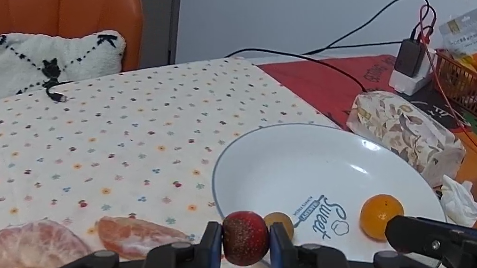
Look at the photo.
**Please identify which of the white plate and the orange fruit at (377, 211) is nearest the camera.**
Of the orange fruit at (377, 211) and the white plate, the one nearer the lens is the orange fruit.

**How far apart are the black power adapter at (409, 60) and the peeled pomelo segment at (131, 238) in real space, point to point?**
From the black power adapter at (409, 60) to the peeled pomelo segment at (131, 238) it is 57.1 centimetres.

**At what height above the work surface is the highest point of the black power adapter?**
The top of the black power adapter is 9.3 centimetres above the work surface.

